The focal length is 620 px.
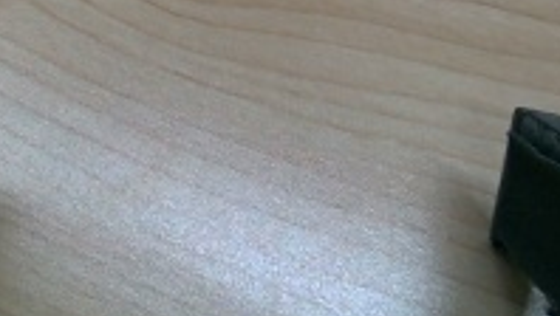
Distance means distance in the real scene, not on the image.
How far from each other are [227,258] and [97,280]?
21mm

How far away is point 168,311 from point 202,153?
2.7 centimetres

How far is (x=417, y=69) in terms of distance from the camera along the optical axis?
0.397 ft

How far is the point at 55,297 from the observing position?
9.5 cm

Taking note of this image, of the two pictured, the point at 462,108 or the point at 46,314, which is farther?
the point at 462,108

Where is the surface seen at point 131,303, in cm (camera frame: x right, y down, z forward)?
(-2.3, 2.3, 9.7)

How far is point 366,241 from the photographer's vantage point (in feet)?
0.349

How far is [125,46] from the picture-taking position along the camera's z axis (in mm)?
114

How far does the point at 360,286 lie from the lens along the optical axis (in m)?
0.103

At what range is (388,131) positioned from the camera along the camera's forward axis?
4.53 inches

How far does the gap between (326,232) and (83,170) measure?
43mm

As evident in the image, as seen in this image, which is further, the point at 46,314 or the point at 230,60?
the point at 230,60

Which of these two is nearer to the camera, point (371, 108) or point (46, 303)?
point (46, 303)

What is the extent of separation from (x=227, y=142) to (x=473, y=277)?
4.5 centimetres

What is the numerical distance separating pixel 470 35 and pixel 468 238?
0.041 meters

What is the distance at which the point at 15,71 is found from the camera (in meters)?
0.109

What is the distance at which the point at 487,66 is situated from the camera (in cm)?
12.3

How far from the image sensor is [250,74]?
11.6 cm

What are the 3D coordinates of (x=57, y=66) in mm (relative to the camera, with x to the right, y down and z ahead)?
(-42, -17, 111)

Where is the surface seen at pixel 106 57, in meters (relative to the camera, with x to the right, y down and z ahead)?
(-0.033, -0.019, 0.113)

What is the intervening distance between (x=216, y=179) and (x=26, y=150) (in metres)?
0.034
